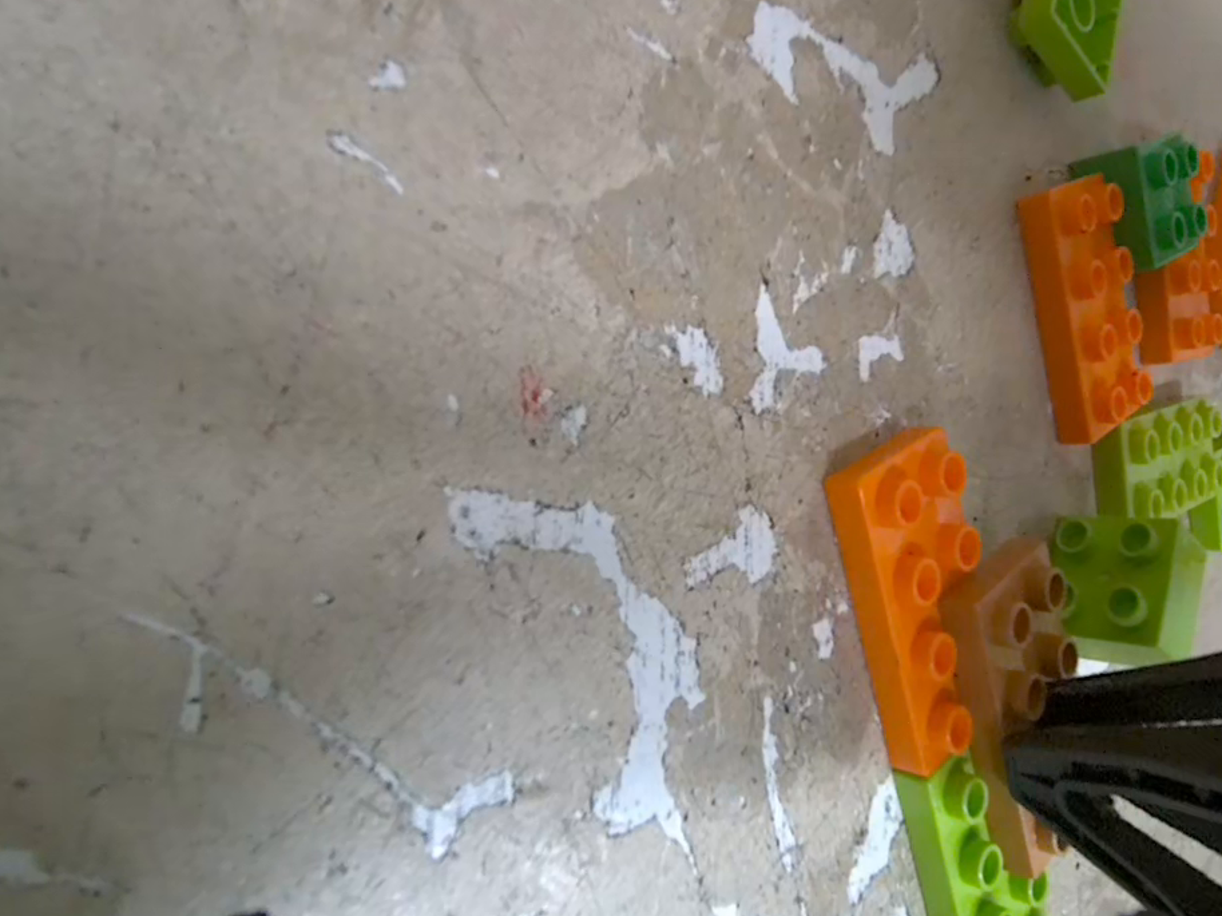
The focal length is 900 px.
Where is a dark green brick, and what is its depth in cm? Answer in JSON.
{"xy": [1163, 205], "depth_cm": 25.1}
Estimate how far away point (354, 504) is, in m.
0.12
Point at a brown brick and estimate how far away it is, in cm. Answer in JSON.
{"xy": [1016, 629], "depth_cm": 19.7}
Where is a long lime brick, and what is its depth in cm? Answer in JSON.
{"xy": [979, 907], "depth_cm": 20.4}
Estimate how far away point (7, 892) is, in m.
0.10
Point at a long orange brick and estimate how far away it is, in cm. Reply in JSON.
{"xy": [903, 586], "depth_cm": 18.4}
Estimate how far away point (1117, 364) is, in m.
0.25
